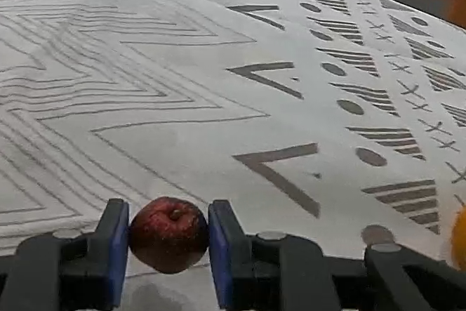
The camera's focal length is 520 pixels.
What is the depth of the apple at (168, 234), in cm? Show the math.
Real size ≈ 2.1 cm
Endpoints: (168, 196), (168, 274)
Size in the image = 274 − 196 = 78 px
Depth = focal length × real size ÷ size in the image = 520 × 2.1 ÷ 78 = 14.0 cm
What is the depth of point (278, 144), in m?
0.247
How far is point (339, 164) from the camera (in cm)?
24.4
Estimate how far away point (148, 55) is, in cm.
29.3
